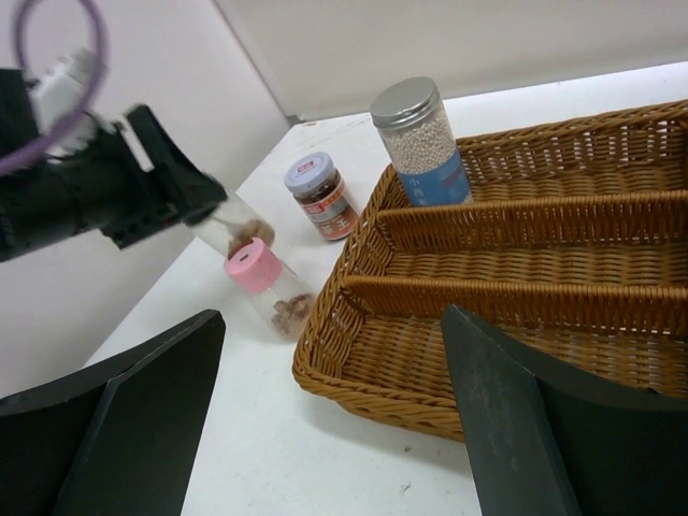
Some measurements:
Point (x=414, y=174) and point (x=572, y=60) differ in depth, and the closer of them is point (x=414, y=174).
Judging by eye, point (x=616, y=339) is 28.9 centimetres from the camera.
Along the camera's viewing axis, point (x=287, y=325) is 43.8 centimetres out.
The distance between the lens and point (x=378, y=364) is 36.7 centimetres.
